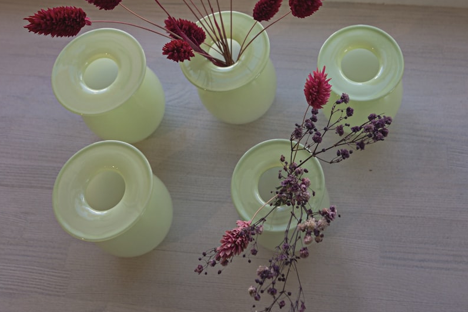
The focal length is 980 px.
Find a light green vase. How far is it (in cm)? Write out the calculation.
Location: (113, 199)
Endpoints: (66, 163), (163, 238)
Size in the image = sqrt((163 - 66)**2 + (238 - 163)**2) = 123 px
Physical size ~ 8.8 cm
Depth = focal length * physical size / size in the image = 980 * 8.8 / 123 = 70.1 cm
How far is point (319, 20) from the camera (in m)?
0.83
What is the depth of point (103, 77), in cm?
74.5
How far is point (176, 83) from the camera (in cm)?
81.8
